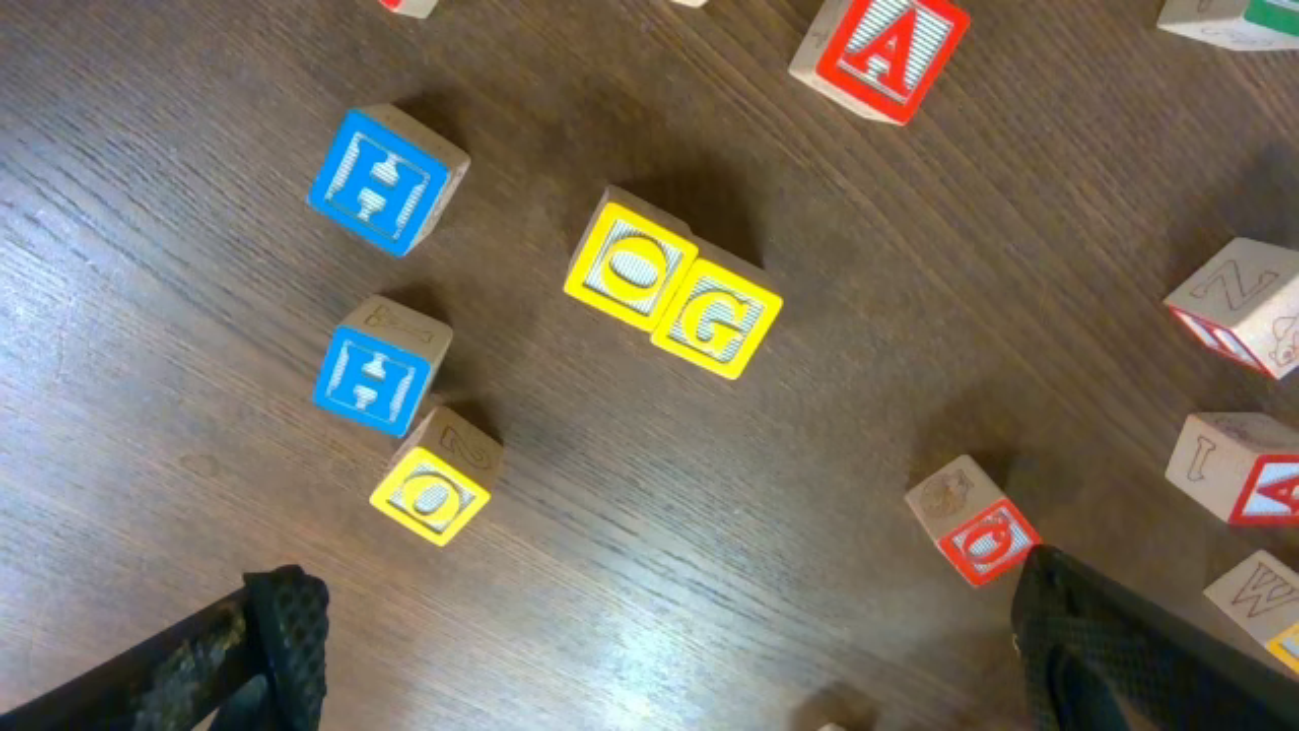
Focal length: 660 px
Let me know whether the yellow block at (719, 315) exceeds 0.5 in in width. Yes
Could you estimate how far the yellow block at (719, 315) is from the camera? Roughly 20.0 cm
